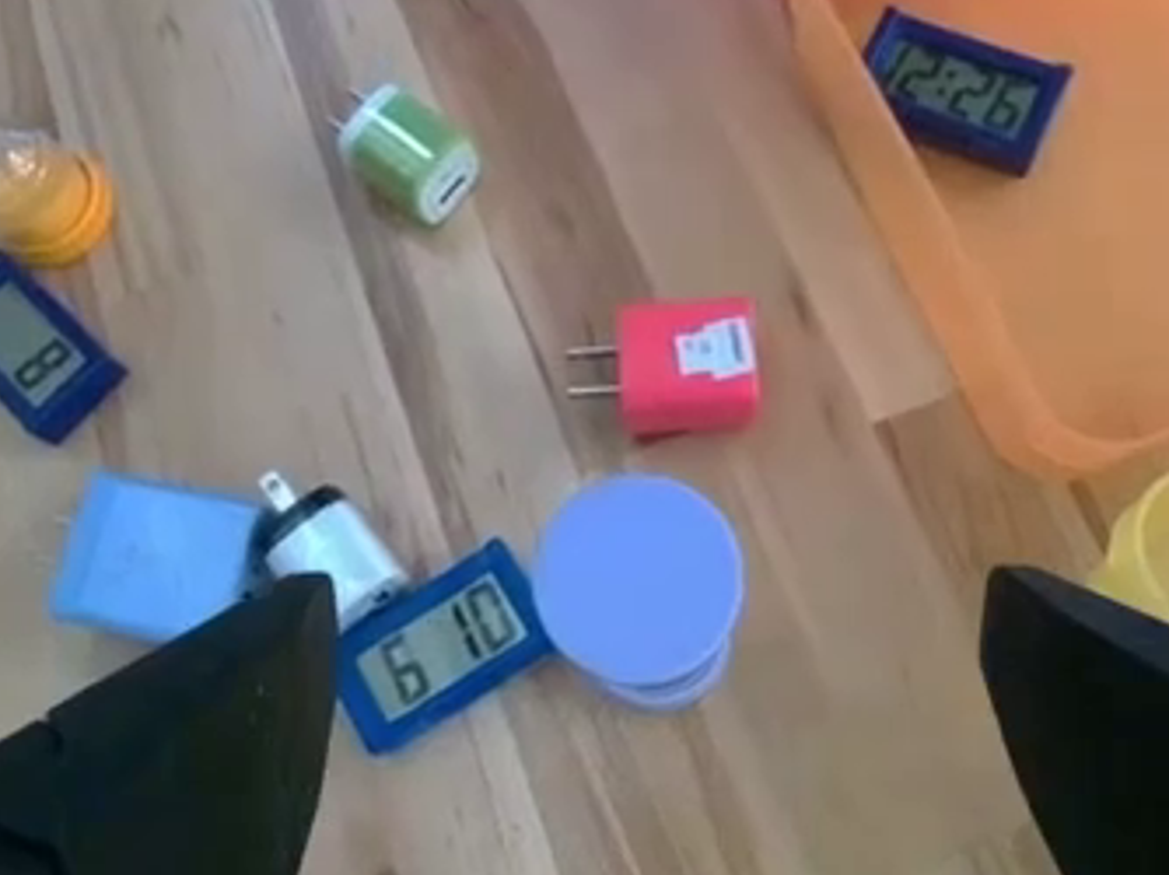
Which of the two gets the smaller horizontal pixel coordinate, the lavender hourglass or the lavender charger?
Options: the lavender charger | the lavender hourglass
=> the lavender charger
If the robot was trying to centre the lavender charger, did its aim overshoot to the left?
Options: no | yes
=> no
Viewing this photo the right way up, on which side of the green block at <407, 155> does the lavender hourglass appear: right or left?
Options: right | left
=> right
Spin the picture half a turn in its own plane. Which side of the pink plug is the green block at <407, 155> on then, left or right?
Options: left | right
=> right
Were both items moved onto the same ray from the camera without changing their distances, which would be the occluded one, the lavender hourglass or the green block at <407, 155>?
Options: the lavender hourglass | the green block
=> the green block
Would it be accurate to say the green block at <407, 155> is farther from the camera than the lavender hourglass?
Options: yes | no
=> yes
